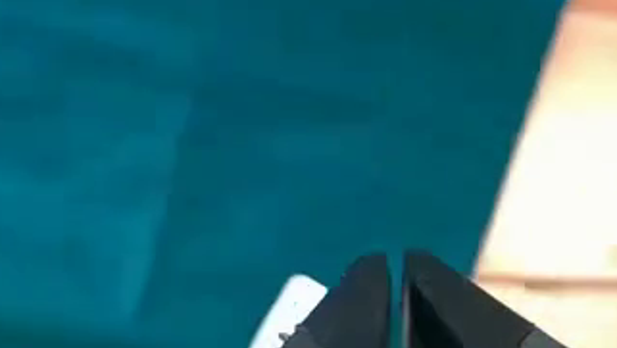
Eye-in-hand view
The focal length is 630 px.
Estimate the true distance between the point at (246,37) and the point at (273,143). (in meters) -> ~0.039 meters
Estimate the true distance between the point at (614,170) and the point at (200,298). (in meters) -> ~0.161 meters
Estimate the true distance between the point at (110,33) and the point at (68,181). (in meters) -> ~0.059 meters
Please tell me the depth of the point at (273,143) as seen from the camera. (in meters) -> ~0.229 meters
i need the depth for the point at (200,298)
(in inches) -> ~9.6 inches
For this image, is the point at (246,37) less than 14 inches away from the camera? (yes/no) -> yes
